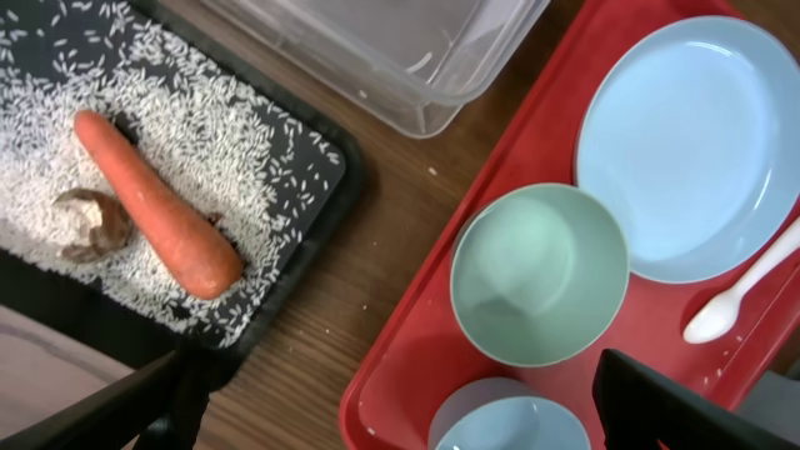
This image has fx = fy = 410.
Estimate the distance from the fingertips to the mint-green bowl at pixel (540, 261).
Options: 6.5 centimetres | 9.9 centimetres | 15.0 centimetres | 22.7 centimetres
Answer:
22.7 centimetres
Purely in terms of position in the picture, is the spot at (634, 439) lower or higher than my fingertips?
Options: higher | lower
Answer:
lower
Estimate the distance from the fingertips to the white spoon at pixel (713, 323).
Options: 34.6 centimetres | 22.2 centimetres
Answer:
34.6 centimetres
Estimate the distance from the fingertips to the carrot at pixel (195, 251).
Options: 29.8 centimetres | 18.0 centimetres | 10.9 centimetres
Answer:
18.0 centimetres
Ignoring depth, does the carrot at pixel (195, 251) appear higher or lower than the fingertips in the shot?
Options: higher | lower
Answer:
higher
